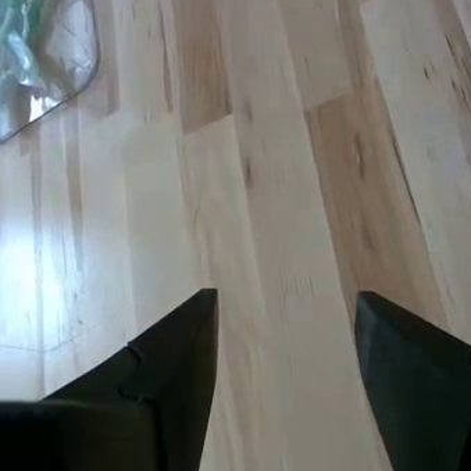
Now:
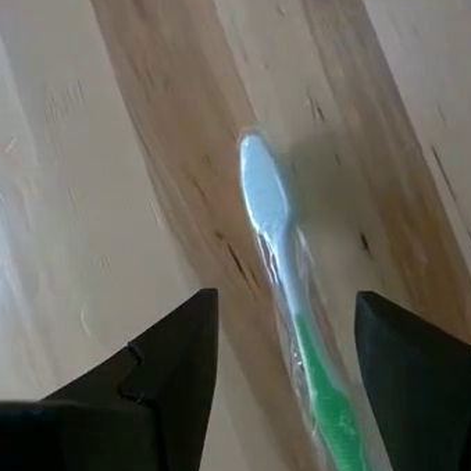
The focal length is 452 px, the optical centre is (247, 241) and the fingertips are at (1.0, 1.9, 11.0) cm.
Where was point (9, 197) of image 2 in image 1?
[240, 358]
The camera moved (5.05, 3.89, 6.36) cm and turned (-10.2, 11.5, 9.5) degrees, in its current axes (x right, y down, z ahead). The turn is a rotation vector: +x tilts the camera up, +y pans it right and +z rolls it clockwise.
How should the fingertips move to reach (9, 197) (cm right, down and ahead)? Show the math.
Same point in image 1: (240, 358)
Lens distortion: small
Corrected for the turn = (240, 358) rotated by (10.2, -11.5, -9.5) degrees = (162, 284)
Disparity in x = 162 - 9 = 153 px
Pixels from centre = 162 - 247 = -85 px
Depth = (focal length * move right - pixels from centre * move ahead) / disparity = (452 * 5.05 - (-85) * 6.36) / 153 = (2282.6 - (-540.6)) / 153 = 2823.2 / 153 = 18.5 cm
Right of the camera = (x - centre x) * depth / focal length = (9 - 247) * 18.5 / 452 = -9.7 cm
Down from the camera = (y - centre y) * depth / focal length = (197 - 241) * 18.5 / 452 = -1.8 cm
From the fingertips = (right, down, depth) - fingertips = (-9.7, -1.8, 18.5) - (1.0, 1.9, 11.0) = (-10.7, -3.7, 7.5) cm
Between the fingers? no
